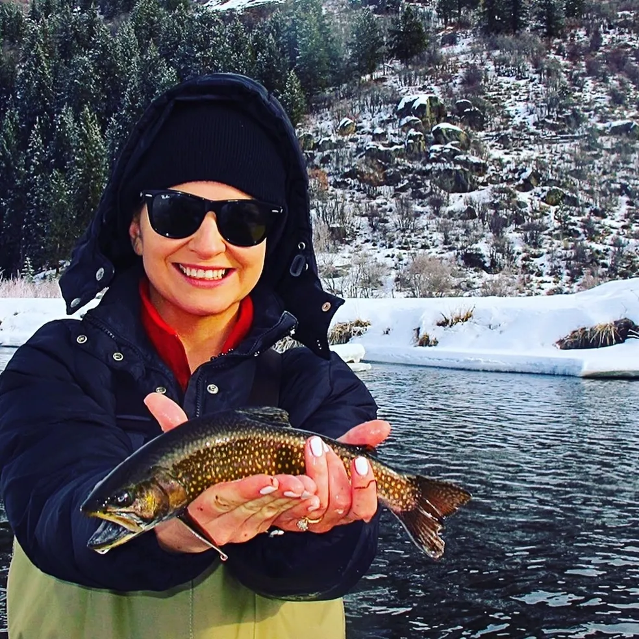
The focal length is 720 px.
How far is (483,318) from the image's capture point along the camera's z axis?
69.3 ft

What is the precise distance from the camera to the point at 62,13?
6366 centimetres

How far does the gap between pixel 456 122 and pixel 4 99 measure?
36494 millimetres

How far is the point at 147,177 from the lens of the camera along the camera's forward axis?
259 centimetres

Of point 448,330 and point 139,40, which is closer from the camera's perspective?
point 448,330

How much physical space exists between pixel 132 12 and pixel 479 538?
224 ft

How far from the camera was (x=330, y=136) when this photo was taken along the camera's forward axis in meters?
49.3

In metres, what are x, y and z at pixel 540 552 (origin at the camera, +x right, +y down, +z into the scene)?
(1.88, 1.98, 6.11)

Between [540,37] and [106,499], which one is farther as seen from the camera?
[540,37]

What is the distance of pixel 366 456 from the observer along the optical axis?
81.2 inches

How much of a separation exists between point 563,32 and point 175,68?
31.8 meters

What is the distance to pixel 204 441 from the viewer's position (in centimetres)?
187

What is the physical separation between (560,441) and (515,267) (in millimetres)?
28755

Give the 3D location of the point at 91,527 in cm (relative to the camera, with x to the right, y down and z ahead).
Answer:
(-58, 52, 181)

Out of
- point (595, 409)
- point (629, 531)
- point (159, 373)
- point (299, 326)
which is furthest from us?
point (595, 409)

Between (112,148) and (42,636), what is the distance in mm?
49065

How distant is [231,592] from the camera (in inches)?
93.5

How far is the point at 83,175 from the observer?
44938 mm

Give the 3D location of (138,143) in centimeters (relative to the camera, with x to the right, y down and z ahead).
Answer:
(-66, -64, 263)

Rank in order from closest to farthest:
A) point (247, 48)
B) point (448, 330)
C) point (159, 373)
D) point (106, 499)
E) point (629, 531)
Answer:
point (106, 499) < point (159, 373) < point (629, 531) < point (448, 330) < point (247, 48)

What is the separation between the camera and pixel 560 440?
9750mm

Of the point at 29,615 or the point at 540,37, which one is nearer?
the point at 29,615

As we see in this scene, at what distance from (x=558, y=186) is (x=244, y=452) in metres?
44.9
